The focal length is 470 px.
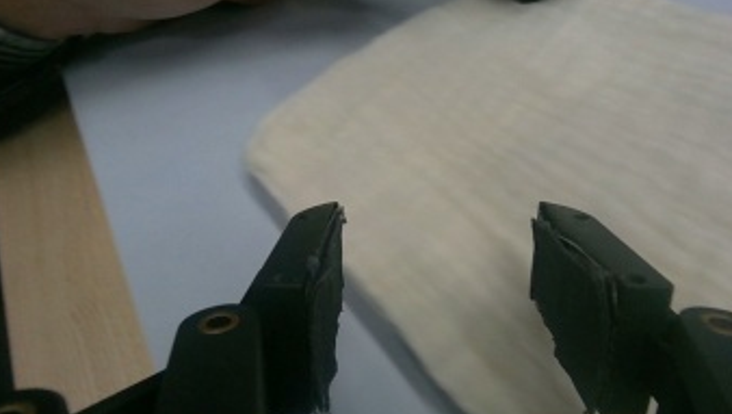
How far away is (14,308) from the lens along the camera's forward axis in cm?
17.6

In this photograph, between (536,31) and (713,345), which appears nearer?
(713,345)

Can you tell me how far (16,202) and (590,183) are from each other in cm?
22.2

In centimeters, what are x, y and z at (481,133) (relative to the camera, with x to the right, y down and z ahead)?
(3.8, -2.4, 15.1)

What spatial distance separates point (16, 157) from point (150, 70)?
74mm

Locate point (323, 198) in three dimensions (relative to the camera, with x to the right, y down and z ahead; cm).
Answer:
(-1.3, -0.3, 15.0)

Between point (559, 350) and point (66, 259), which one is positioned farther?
point (66, 259)

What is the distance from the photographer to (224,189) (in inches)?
6.36

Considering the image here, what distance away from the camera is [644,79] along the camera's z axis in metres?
0.149

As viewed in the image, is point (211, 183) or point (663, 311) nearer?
point (663, 311)

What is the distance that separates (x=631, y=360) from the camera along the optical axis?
0.068 meters

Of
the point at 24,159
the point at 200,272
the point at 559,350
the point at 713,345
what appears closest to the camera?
the point at 713,345

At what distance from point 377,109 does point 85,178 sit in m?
0.127

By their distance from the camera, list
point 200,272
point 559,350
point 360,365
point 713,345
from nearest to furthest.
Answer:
1. point 713,345
2. point 559,350
3. point 360,365
4. point 200,272

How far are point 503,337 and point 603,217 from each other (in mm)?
45

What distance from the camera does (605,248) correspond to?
0.077 metres

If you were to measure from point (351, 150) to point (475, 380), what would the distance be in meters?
0.082

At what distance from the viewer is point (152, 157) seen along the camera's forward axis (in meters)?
0.177

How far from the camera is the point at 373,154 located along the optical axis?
0.155 m

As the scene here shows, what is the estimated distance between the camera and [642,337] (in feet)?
0.221

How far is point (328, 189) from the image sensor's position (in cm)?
15.1

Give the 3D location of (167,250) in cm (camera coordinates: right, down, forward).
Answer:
(-6.3, 1.4, 15.3)

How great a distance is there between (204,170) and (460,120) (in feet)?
0.295
